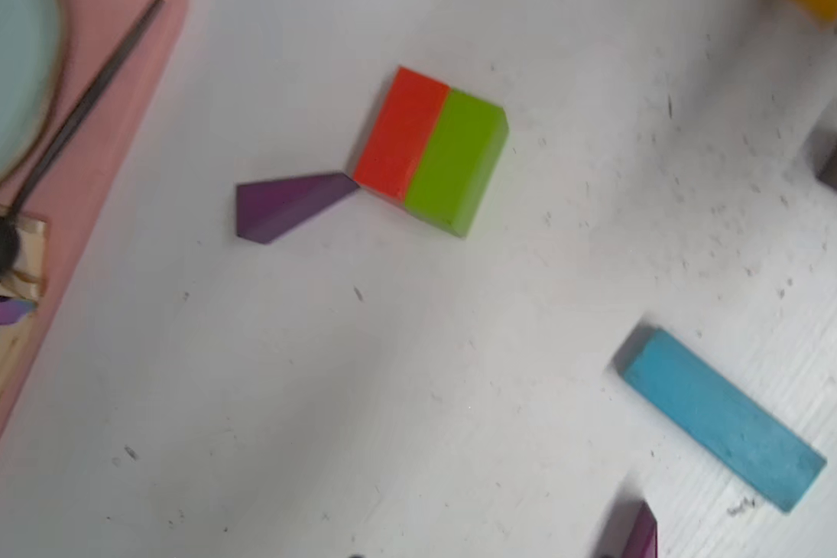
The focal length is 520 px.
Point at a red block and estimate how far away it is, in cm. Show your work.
Pixel: (414, 98)
Edge pixels: (376, 191), (425, 76)
Size in the image = √((425 − 376)² + (191 − 76)²) = 125 px
Physical size ≈ 5.9 cm
Distance from the camera = focal length × physical size ÷ size in the image = 520 × 5.9 ÷ 125 = 24.5 cm
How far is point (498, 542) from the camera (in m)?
0.26
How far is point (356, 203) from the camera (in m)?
0.29
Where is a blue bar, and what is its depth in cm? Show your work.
Pixel: (664, 371)
Edge pixels: (699, 442), (740, 391)
Size in the image = √((740 − 699)² + (442 − 391)²) = 65 px
Physical size ≈ 2.9 cm
Distance from the camera = focal length × physical size ÷ size in the image = 520 × 2.9 ÷ 65 = 23.2 cm
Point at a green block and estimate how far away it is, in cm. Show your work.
Pixel: (465, 146)
Edge pixels: (432, 223), (483, 101)
Size in the image = √((483 − 432)² + (223 − 101)²) = 132 px
Physical size ≈ 6.1 cm
Distance from the camera = focal length × physical size ÷ size in the image = 520 × 6.1 ÷ 132 = 24.0 cm
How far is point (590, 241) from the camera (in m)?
0.27
